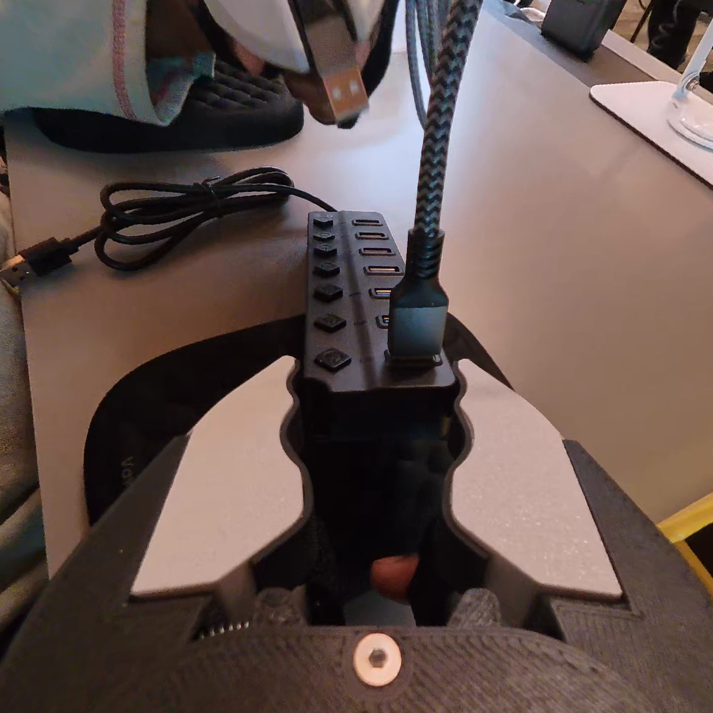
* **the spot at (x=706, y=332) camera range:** 25.2 centimeters
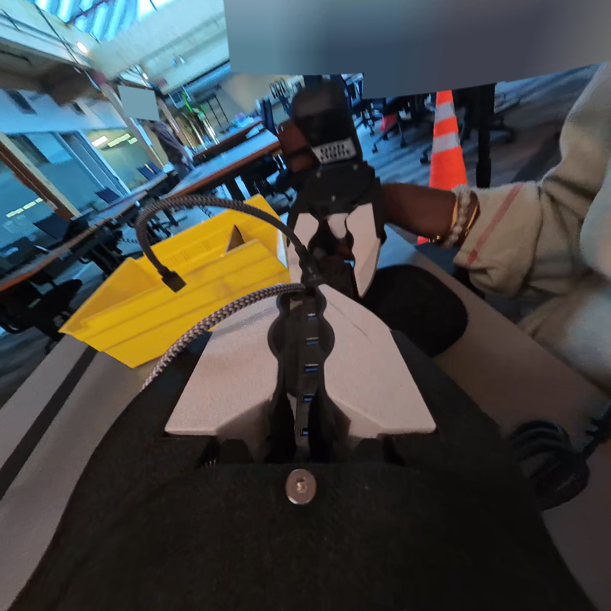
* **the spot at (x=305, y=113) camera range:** 20.9 centimeters
